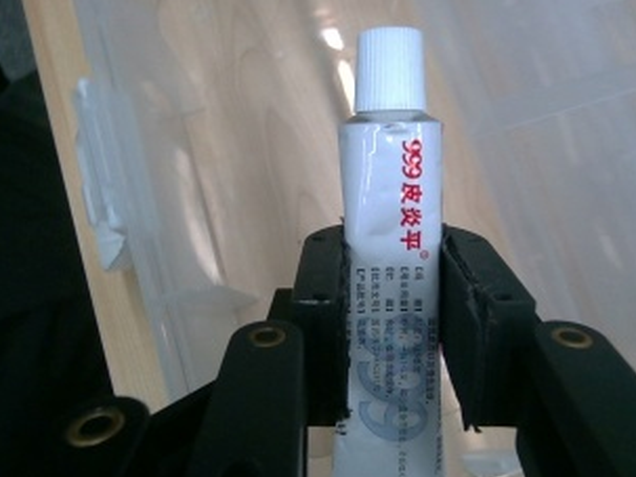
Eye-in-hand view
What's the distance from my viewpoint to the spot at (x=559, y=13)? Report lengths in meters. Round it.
0.28 meters.
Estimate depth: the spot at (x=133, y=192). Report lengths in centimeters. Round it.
Roughly 27 centimeters.
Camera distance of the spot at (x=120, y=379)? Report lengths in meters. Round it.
It's about 0.25 meters away.
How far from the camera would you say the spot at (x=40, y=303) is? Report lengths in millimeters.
261 millimeters or so.
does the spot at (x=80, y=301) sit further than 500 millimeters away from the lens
No
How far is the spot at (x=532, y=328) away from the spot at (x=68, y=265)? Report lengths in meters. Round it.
roughly 0.26 meters
